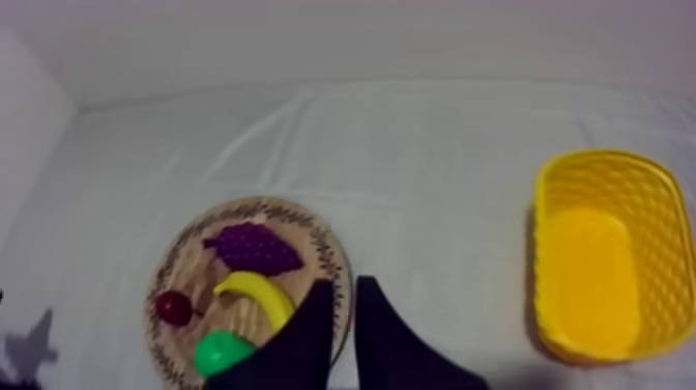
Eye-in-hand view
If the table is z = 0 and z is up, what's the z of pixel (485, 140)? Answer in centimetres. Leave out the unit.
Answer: 0
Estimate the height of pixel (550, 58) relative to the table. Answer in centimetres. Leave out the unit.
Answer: 4
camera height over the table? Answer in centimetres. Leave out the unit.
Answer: 44
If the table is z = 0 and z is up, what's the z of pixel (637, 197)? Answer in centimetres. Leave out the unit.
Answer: 5
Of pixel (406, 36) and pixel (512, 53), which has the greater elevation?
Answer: pixel (406, 36)
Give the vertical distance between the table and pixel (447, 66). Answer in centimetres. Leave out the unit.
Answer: 2
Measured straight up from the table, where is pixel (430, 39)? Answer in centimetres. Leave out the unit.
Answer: 7
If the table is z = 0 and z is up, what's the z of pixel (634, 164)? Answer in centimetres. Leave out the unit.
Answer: 9
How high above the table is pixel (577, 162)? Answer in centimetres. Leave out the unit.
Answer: 9
